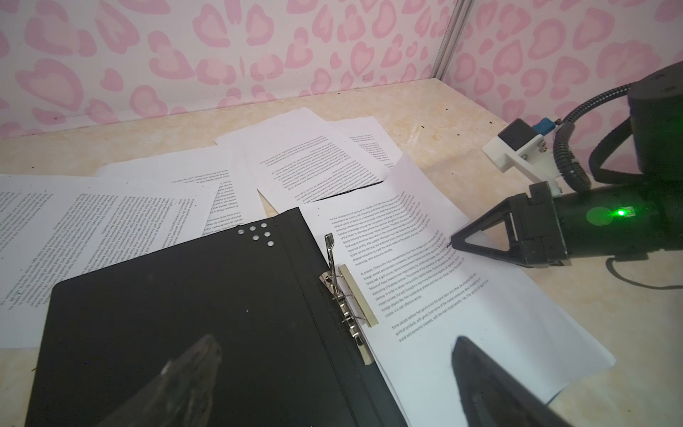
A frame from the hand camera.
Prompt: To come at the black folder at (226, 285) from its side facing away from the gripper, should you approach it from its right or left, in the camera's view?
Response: Left

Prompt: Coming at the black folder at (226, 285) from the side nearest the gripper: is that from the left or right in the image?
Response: Right

